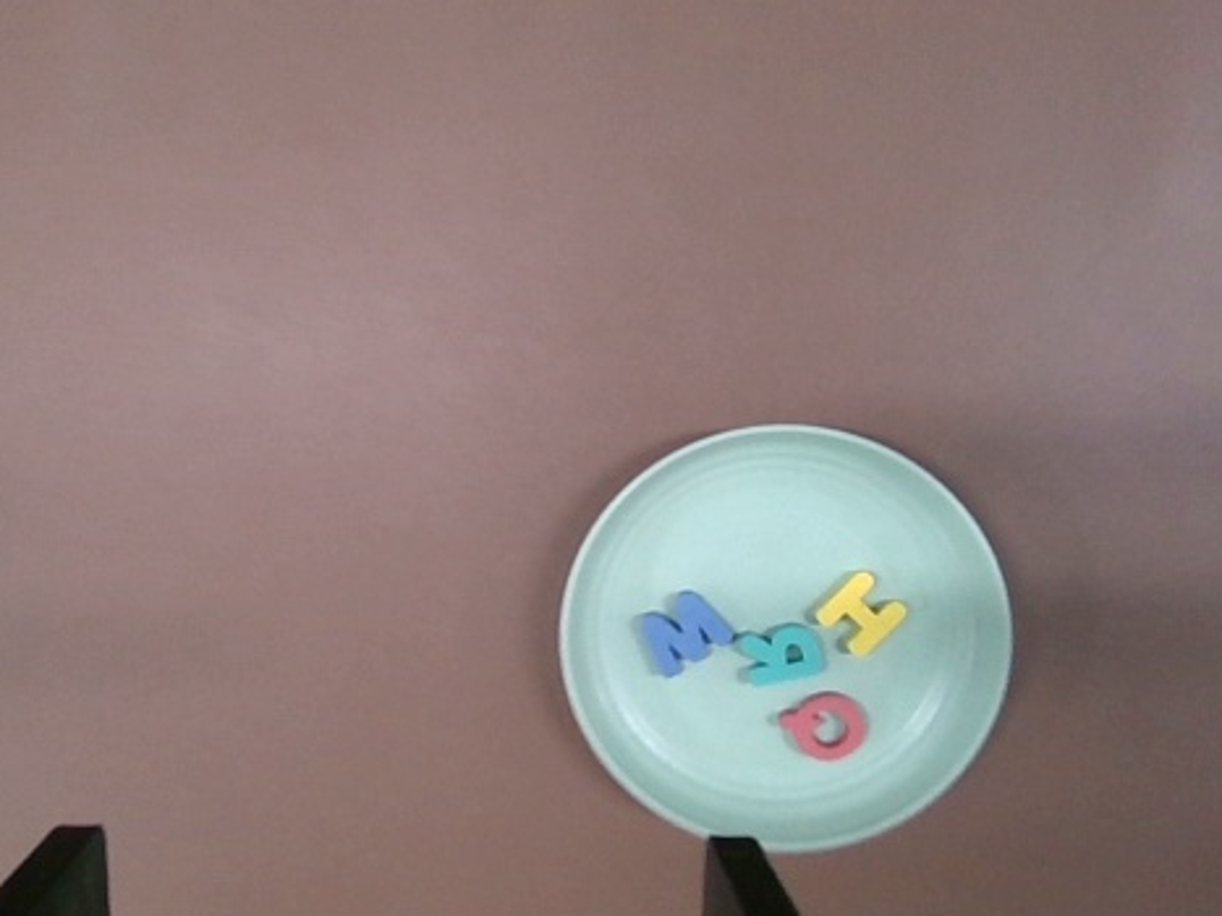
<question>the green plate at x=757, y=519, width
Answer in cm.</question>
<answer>Somewhere near 20.0 cm.</answer>
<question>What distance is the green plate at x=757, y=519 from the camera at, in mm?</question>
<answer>The camera is 484 mm from the green plate at x=757, y=519.</answer>
